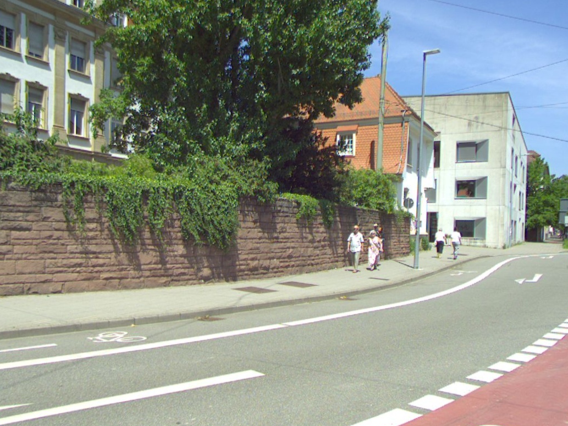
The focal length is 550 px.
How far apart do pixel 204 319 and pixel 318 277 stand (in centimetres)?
771

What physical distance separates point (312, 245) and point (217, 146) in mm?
4794

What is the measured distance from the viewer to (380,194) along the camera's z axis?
26.4 meters

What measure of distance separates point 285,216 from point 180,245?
464cm

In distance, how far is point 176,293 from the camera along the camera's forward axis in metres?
12.0

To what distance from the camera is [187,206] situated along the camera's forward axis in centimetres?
1339

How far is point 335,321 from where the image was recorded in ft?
32.1

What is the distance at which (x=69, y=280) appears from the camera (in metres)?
11.2

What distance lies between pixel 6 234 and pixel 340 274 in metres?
10.8

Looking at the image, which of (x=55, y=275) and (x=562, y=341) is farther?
(x=55, y=275)

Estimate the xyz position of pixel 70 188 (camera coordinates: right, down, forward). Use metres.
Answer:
(-4.57, -0.51, 11.26)

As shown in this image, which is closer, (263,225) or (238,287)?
(238,287)

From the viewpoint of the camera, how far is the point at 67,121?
36.2m

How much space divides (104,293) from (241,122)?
9.68 meters

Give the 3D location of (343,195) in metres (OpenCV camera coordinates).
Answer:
(2.46, -0.69, 23.75)

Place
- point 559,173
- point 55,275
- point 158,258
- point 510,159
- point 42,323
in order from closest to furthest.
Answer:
point 42,323, point 55,275, point 158,258, point 510,159, point 559,173

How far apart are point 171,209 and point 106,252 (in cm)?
202

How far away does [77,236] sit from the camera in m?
11.4

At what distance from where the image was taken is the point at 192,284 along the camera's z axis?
13562mm

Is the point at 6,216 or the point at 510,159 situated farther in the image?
the point at 510,159

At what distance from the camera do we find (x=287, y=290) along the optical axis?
535 inches

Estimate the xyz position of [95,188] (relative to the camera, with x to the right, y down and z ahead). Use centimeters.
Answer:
(-410, -53, 1148)

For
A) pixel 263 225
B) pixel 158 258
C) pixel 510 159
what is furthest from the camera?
pixel 510 159
